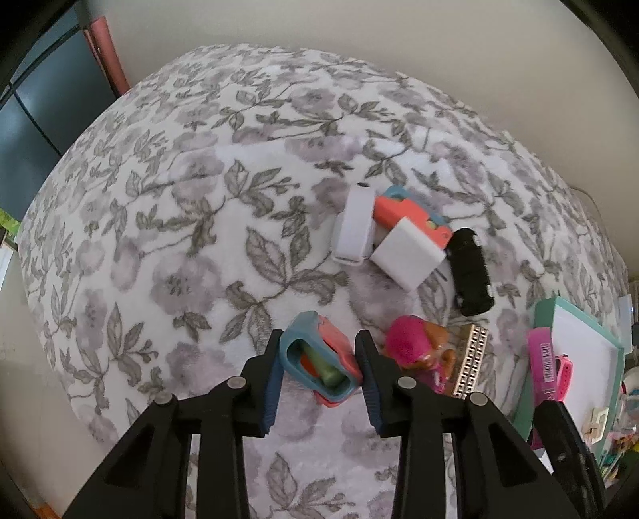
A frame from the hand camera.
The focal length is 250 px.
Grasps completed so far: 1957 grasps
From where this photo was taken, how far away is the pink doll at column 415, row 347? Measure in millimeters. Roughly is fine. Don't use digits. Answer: One hundred forty-five millimetres.
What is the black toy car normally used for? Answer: Children's play
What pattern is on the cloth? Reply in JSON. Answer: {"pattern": "floral"}
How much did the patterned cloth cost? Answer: The photo can't tell me what the cloth cost.
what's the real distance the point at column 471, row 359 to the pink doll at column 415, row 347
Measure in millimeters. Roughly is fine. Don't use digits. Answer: Sixty-four millimetres.
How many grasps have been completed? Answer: So far, 1957 grasps have been completed.
